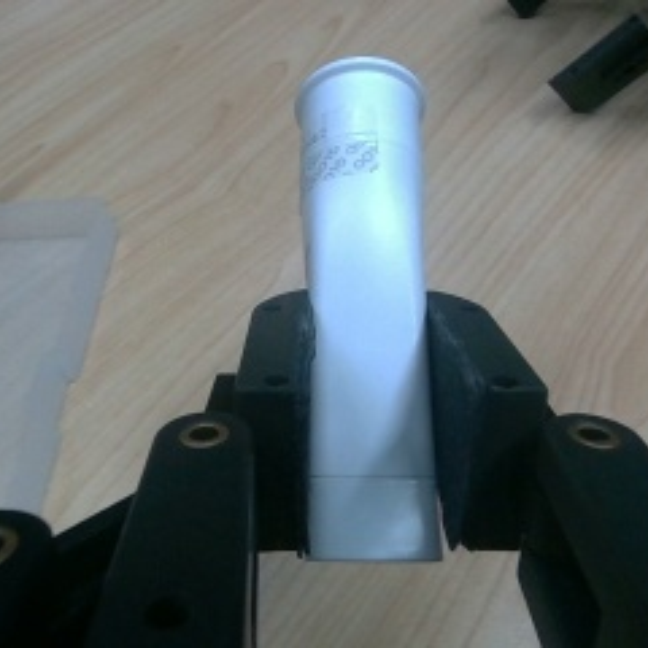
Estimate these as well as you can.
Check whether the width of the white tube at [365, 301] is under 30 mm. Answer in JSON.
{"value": true}
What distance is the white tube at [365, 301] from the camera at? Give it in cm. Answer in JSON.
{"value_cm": 9.5}
